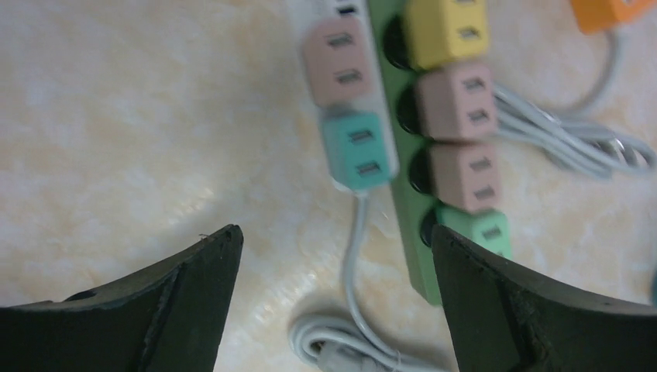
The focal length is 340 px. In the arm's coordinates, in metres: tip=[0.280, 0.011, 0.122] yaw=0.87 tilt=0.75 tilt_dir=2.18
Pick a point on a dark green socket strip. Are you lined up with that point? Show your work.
Dark green socket strip: pixel (416, 203)
Where the gripper would land if lowered straight down: (299, 190)
Gap right in the picture ≈ 0.082 m
Gap up in the picture ≈ -0.008 m
Picture right, in the arm's axes = (cos(yaw), sin(yaw)) = (cos(0.87), sin(0.87)) = (0.645, 0.764)
Picture up, in the arm's axes = (-sin(yaw), cos(yaw)) = (-0.764, 0.645)
Move = gap right * picture right + gap up * picture up = 0.082 * (0.645, 0.764) + (-0.008) * (-0.764, 0.645) = (0.059, 0.057) m
Target = tip + move = (0.280, 0.011) + (0.059, 0.057) = (0.339, 0.068) m
Distance to move = sqrt(0.059^2 + 0.057^2) = 0.082 m
Lined up (within 0.02 m)? 0.082 >= 0.02, so no
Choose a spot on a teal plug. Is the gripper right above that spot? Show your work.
Teal plug: pixel (354, 143)
Where the gripper would land if lowered straight down: (299, 190)
Gap right in the picture ≈ 0.019 m
Gap up in the picture ≈ 0.037 m
Picture right, in the arm's axes = (cos(yaw), sin(yaw)) = (cos(0.87), sin(0.87)) = (0.645, 0.764)
Picture up, in the arm's axes = (-sin(yaw), cos(yaw)) = (-0.764, 0.645)
Move = gap right * picture right + gap up * picture up = 0.019 * (0.645, 0.764) + 0.037 * (-0.764, 0.645) = (-0.016, 0.038) m
Target = tip + move = (0.280, 0.011) + (-0.016, 0.038) = (0.264, 0.049) m
Distance to move = sqrt((-0.016)^2 + 0.038^2) = 0.041 m
Lined up (within 0.02 m)? 0.041 >= 0.02, so no
